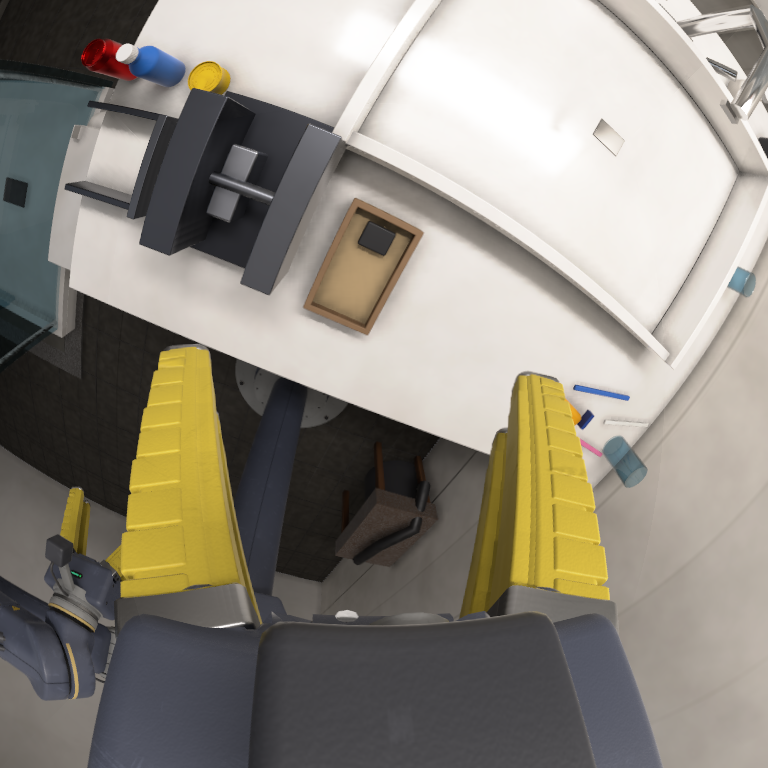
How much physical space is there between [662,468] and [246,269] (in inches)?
37.77

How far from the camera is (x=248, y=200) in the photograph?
42.5cm

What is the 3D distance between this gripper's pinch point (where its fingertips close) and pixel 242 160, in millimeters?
391

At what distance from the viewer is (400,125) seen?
0.409 m

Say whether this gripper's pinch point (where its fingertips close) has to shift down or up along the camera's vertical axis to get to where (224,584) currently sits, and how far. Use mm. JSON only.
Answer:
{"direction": "down", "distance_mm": 27}

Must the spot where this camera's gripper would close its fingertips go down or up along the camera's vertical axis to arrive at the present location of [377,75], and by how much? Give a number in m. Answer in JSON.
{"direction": "up", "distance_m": 0.362}

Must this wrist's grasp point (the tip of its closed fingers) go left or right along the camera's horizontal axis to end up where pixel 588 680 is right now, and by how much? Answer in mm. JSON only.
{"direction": "right", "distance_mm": 42}

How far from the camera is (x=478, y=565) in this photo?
9.5cm

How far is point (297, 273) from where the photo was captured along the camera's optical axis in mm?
525

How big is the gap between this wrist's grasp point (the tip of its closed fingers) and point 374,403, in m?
0.516

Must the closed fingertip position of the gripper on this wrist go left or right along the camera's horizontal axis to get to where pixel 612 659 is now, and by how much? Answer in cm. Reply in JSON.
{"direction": "right", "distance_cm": 4.8}

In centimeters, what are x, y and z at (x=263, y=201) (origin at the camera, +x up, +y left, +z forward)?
(22.2, 14.7, 37.9)

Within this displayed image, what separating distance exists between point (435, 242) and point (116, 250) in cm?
54.3

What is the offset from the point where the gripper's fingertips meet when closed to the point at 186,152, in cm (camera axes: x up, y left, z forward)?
(26.5, 21.1, 15.0)

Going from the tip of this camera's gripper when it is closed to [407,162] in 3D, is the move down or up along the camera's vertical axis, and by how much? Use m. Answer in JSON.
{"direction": "up", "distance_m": 0.279}

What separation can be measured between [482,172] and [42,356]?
2.300 m

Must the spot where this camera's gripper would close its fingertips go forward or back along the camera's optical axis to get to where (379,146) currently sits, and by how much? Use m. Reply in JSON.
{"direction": "forward", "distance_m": 0.222}

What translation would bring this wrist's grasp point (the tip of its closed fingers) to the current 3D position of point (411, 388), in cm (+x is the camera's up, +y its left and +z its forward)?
(-0.1, -5.9, 50.2)

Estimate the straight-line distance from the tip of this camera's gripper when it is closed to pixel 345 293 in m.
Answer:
0.413

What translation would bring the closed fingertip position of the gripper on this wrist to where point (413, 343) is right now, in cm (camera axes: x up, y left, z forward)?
(7.6, -5.9, 45.5)
